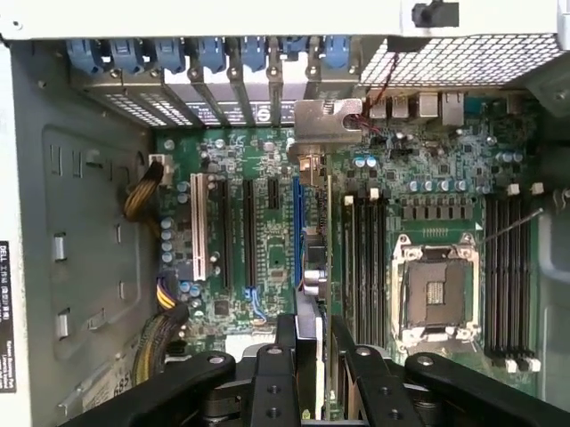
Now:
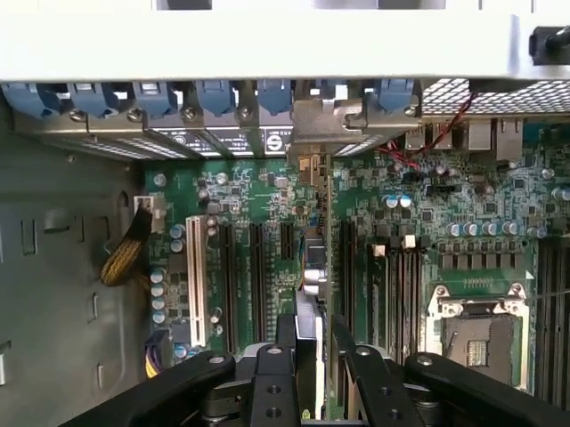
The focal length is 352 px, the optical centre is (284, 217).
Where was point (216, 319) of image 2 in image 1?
[215, 259]
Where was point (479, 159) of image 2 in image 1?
[433, 128]
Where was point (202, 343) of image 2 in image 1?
[203, 278]
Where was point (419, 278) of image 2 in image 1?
[385, 228]
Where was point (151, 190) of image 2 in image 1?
[162, 153]
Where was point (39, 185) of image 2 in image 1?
[83, 128]
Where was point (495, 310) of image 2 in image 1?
[450, 256]
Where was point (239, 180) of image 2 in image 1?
[234, 145]
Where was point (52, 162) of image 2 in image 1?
[91, 114]
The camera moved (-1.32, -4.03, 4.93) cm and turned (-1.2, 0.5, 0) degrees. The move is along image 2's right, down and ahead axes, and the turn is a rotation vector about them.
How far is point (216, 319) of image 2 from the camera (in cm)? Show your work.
Same point in image 1: (215, 259)
Lens distortion: small
Without the rotation = (215, 259) rotated by (1.2, -0.5, 0) degrees = (212, 252)
Disparity in y = 252 − 319 = -67 px
Pixels from centre = 252 − 217 = 35 px
Depth = (focal length × move down − pixels from centre × move ahead) / disparity = (352 × (-4.03) − 35 × 4.93) / (-67) = (-1418.56 − 172.55) / (-67) = -1591.11 / (-67) = 23.7 cm
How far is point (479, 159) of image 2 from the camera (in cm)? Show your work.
Same point in image 1: (433, 128)
Lens distortion: small
Without the rotation = (433, 128) rotated by (1.2, -0.5, 0) degrees = (430, 120)
Disparity in x = 430 − 479 = -49 px
Pixels from centre = 430 − 284 = 146 px
Depth = (focal length × move right − pixels from centre × move ahead) / disparity = (352 × (-1.32) − 146 × 4.93) / (-49) = (-464.64 − 719.78) / (-49) = -1184.42 / (-49) = 24.2 cm
